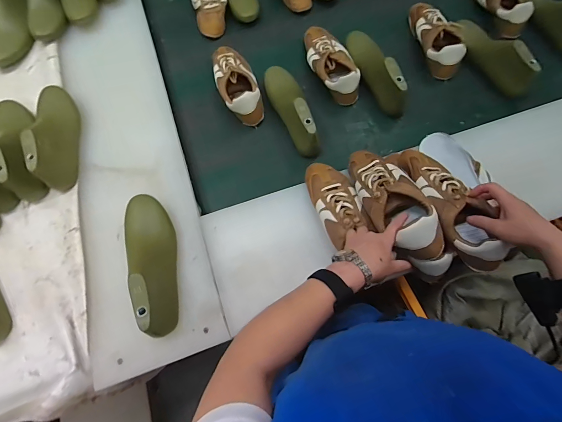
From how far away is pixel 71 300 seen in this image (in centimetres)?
57.8

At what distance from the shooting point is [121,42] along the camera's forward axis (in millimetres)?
832

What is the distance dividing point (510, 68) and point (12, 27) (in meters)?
1.259

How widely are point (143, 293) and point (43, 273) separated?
267 millimetres

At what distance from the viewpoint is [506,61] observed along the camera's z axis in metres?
0.761

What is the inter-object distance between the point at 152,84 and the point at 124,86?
0.070m

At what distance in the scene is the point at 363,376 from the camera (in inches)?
9.98

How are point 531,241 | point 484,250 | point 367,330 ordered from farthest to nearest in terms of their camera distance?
point 484,250, point 531,241, point 367,330

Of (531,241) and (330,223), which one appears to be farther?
(330,223)

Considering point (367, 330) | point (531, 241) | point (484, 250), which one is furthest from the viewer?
point (484, 250)

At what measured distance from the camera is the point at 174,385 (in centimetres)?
115.6

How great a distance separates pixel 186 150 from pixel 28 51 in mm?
538

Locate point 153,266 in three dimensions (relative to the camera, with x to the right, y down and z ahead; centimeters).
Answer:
(-22.0, 9.6, 53.9)

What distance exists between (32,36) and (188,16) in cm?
41.3

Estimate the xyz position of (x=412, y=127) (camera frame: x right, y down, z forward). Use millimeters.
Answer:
(312, -198, 736)

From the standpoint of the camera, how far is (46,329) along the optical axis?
0.563 metres

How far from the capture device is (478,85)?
785 mm

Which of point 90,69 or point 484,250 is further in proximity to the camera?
point 90,69

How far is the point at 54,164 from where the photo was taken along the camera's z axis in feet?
2.088

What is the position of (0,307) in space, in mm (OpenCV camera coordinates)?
(-520, 178, 576)

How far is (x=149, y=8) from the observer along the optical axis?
3.157ft

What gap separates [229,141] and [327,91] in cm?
28.3

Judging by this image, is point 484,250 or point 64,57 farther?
point 64,57
